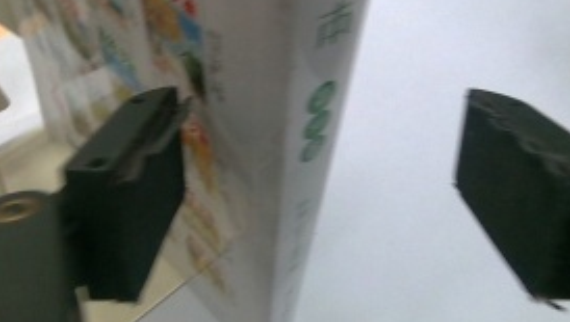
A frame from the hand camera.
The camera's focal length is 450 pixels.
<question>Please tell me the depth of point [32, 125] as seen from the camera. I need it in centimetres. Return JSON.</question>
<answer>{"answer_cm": 27}</answer>
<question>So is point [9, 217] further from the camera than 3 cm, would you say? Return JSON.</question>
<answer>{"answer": true}</answer>
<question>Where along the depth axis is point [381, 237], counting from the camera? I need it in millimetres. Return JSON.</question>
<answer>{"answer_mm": 236}</answer>
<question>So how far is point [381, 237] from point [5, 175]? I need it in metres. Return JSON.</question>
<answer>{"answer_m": 0.21}</answer>
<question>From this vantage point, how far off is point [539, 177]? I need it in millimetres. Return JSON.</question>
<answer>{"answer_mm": 74}</answer>
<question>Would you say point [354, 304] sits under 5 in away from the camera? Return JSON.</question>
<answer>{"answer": false}</answer>
